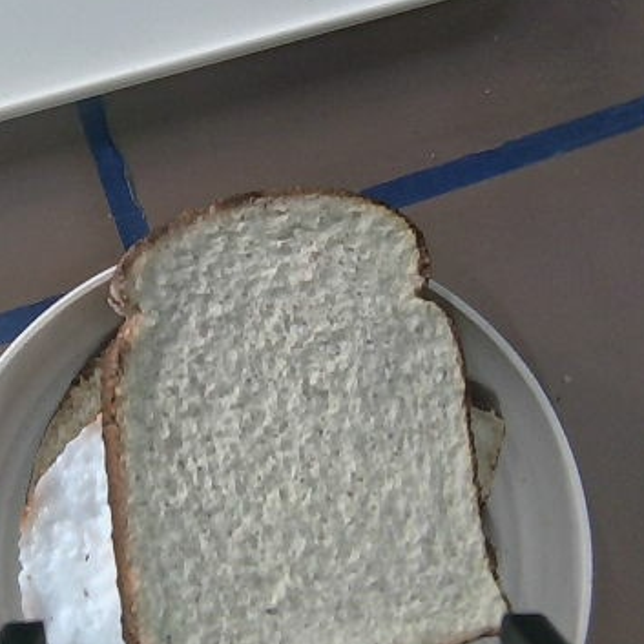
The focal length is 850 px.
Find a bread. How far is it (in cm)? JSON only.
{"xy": [289, 453], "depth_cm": 23.4}
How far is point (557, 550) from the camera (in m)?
0.261
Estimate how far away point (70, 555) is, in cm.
24.8
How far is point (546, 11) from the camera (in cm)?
29.3
